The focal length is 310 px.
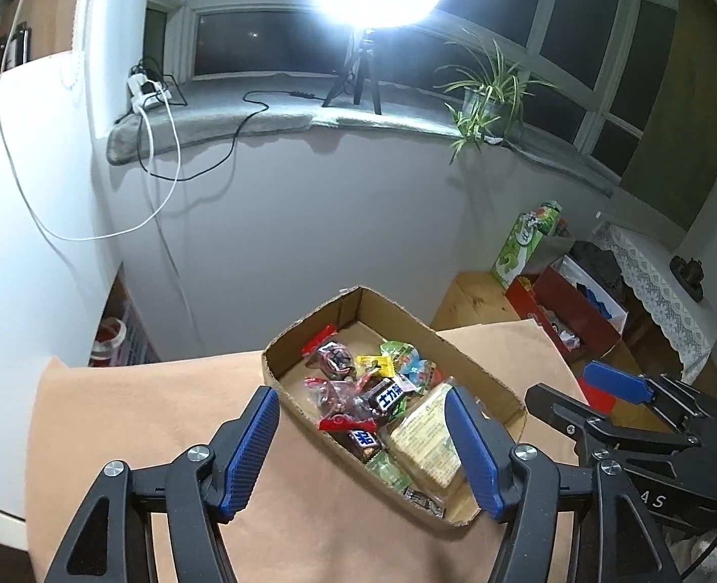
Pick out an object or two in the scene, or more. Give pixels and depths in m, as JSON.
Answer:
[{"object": "shallow cardboard box", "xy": [490, 379], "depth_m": 0.317}, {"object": "large cracker pack", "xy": [427, 442], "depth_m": 0.269}, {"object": "tan table cover", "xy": [166, 429], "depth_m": 0.265}]

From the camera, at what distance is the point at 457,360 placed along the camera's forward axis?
339 mm

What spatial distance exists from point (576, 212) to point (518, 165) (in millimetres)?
400

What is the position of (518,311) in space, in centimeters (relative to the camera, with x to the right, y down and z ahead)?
(49.3, 5.8, 87.2)

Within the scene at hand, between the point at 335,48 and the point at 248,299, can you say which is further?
the point at 335,48

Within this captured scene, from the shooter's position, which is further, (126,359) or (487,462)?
(126,359)

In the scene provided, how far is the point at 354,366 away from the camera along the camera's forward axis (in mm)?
335

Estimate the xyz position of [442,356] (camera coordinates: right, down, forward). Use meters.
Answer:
(0.099, 0.075, 0.350)

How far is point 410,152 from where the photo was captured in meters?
0.64

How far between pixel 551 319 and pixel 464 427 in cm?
86.1

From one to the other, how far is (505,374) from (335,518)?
29.8 centimetres

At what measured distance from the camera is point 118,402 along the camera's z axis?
10.54 inches

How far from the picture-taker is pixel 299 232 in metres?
0.71

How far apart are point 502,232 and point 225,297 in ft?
2.76

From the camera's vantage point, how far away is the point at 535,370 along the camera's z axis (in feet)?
1.35

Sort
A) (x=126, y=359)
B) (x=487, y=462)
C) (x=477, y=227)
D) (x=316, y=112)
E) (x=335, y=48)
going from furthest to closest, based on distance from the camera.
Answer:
(x=335, y=48) > (x=477, y=227) > (x=126, y=359) > (x=316, y=112) > (x=487, y=462)

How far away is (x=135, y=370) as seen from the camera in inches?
11.89

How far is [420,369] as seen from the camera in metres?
0.35
